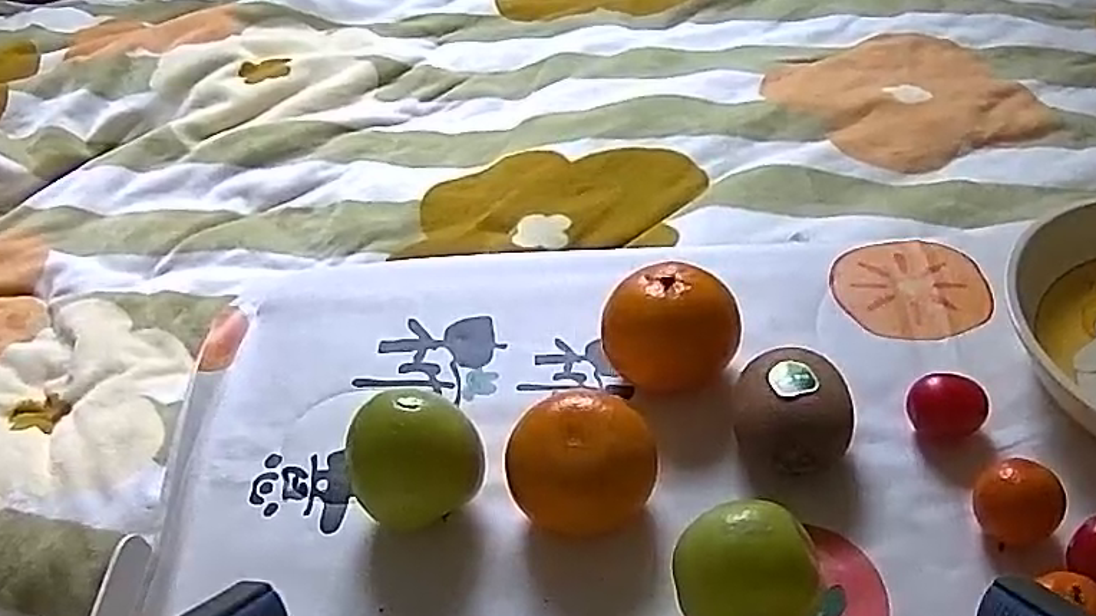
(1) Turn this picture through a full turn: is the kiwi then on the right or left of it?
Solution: Right.
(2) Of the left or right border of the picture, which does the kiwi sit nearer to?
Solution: Right.
